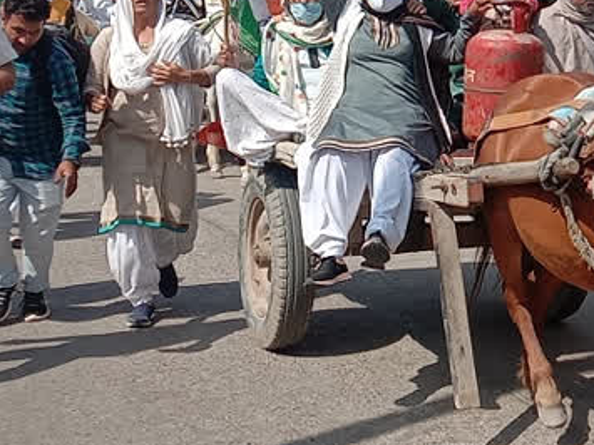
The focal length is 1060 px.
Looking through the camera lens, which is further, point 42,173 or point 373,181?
point 42,173

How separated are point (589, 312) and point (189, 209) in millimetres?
2504

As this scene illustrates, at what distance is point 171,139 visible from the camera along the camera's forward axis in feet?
20.1

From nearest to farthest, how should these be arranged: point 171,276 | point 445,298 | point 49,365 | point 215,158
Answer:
point 445,298, point 49,365, point 171,276, point 215,158

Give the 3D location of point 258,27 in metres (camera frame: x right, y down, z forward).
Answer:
(-0.24, -1.19, 6.47)

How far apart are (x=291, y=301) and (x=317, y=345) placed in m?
0.59

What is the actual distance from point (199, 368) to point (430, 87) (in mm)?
1840

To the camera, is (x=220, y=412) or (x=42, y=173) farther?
(x=42, y=173)

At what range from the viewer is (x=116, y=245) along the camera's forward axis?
6.19 meters

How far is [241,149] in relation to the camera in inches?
222

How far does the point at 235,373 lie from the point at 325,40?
199 centimetres

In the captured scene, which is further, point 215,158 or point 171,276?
point 215,158

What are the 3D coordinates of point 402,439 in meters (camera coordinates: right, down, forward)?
(0.44, 0.90, 4.48)

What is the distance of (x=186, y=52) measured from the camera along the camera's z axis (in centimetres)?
610

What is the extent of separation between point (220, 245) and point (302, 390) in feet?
11.4

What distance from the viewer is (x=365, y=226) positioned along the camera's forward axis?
498 centimetres

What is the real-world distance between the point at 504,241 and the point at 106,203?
2.57m

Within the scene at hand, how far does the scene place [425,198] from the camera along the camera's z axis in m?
4.80

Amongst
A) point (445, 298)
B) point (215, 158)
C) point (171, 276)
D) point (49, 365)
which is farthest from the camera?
point (215, 158)

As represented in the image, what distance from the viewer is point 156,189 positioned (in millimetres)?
6250

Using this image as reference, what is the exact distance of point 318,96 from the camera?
5.13m

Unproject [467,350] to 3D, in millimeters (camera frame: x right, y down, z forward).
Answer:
(741, 555, 4605)

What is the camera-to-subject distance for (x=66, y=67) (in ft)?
20.6
